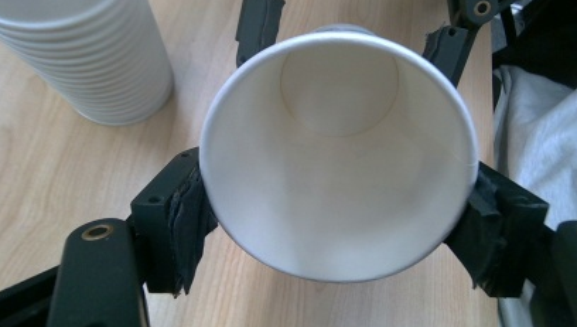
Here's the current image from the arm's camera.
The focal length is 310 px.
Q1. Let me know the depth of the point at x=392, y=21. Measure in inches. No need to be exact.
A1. 11 inches

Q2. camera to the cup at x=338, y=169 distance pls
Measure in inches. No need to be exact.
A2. 5 inches

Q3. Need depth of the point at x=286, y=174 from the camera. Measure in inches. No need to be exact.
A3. 5 inches

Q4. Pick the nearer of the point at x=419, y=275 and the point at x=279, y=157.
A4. the point at x=279, y=157

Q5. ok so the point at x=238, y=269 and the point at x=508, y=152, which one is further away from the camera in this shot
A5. the point at x=508, y=152

